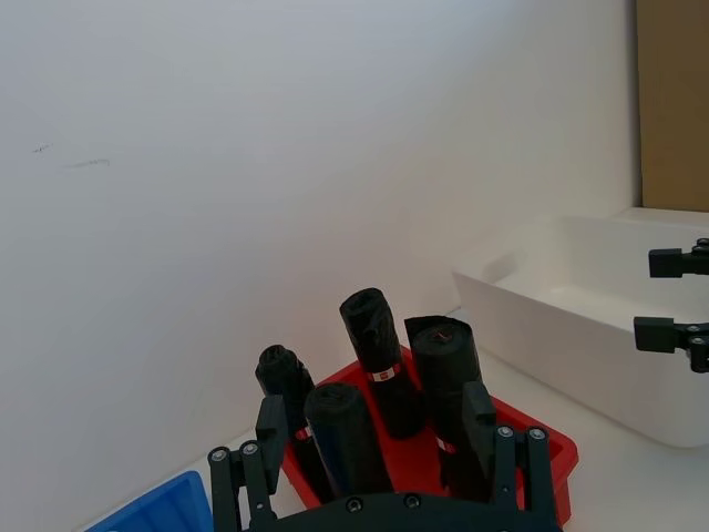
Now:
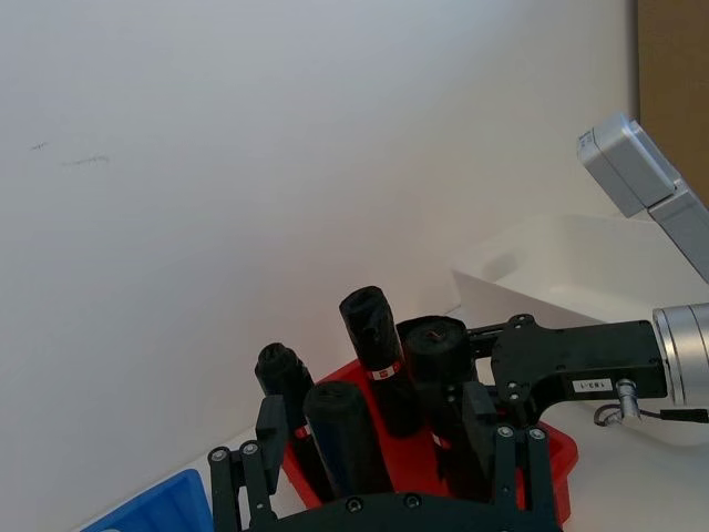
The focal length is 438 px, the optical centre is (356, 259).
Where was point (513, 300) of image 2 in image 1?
[513, 302]
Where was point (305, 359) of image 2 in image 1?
[305, 361]
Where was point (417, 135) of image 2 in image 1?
[416, 137]
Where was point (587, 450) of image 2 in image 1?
[587, 451]
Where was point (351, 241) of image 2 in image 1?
[351, 242]
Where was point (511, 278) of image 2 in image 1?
[510, 280]
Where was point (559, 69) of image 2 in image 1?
[558, 71]
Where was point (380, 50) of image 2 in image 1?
[380, 53]
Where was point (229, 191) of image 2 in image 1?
[230, 193]
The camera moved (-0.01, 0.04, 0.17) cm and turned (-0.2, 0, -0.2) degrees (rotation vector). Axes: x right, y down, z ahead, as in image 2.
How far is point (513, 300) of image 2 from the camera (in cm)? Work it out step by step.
Match in image 1: (513, 302)
Lens distortion: small
With the camera's turn undone = (513, 302) rotated by (0.2, 0, 0.2) degrees = (513, 301)
Disparity in y = 301 − 300 = 1 px, too small to triangulate
Depth ≈ 44.3 cm
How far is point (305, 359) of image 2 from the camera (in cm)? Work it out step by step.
Match in image 1: (305, 361)
Lens distortion: small
With the camera's turn undone = (305, 361) rotated by (0.2, 0, 0.2) degrees = (305, 359)
Disparity in x = 305 − 305 = 0 px, too small to triangulate
Depth ≈ 55.9 cm
